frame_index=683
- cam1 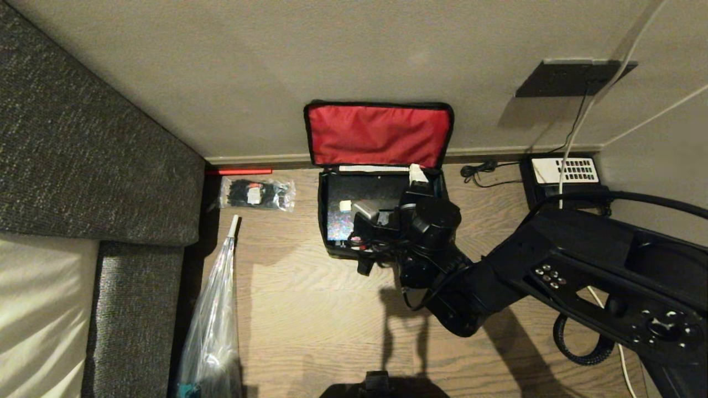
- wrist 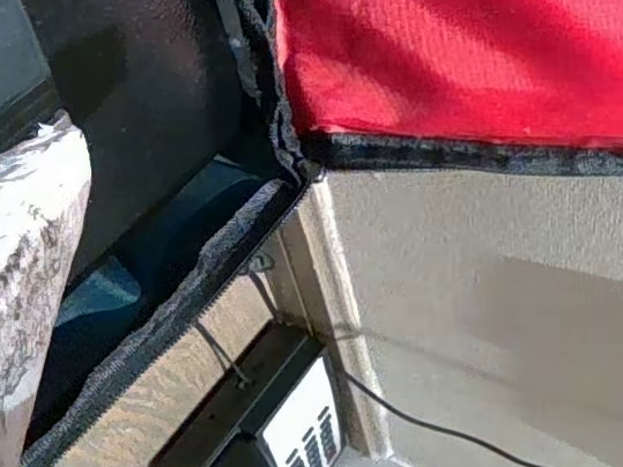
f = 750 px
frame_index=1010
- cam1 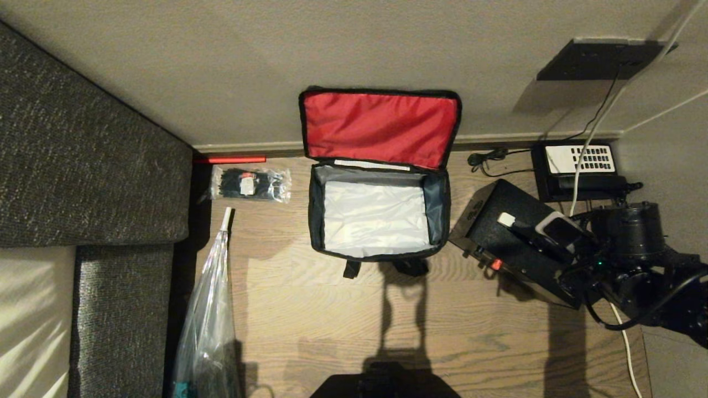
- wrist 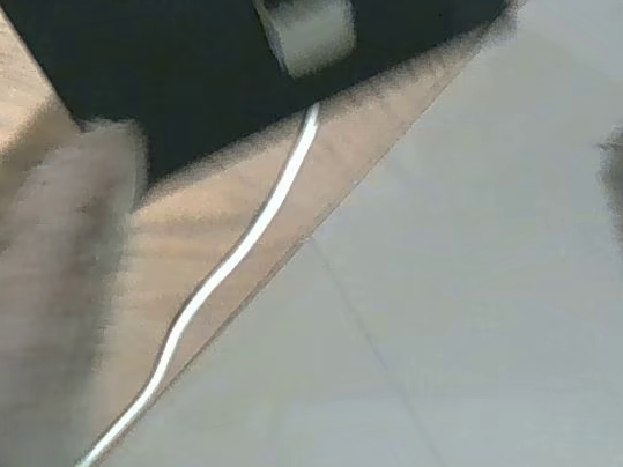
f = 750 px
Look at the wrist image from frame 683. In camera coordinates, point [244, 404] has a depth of 57.3 cm.
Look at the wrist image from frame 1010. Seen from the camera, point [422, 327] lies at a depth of 51.7 cm.
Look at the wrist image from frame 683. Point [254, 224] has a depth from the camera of 26.9 cm.
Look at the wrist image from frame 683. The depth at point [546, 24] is 23.4 cm.
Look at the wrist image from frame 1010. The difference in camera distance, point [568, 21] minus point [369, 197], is -8.8 cm.
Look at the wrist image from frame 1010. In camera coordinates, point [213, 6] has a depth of 23.2 cm.
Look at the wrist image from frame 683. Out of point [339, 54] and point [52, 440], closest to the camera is point [52, 440].
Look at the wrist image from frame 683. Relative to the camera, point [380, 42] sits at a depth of 25.4 cm.
